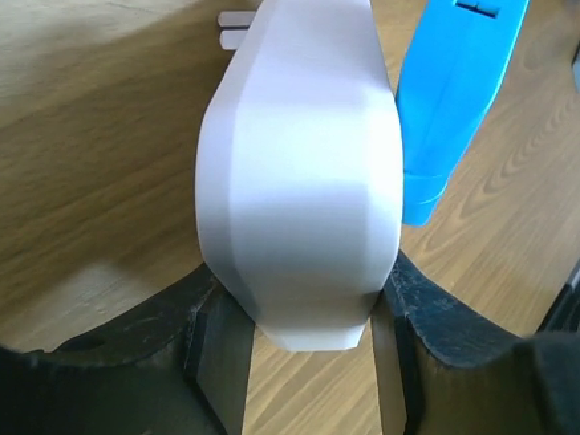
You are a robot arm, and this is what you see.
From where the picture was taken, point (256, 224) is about 9 cm away.
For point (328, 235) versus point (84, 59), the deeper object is point (84, 59).
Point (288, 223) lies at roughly 9 cm from the camera.
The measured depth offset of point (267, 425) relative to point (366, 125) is 14 cm.
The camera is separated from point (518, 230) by 41 cm.
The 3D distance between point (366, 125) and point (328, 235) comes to 2 cm.
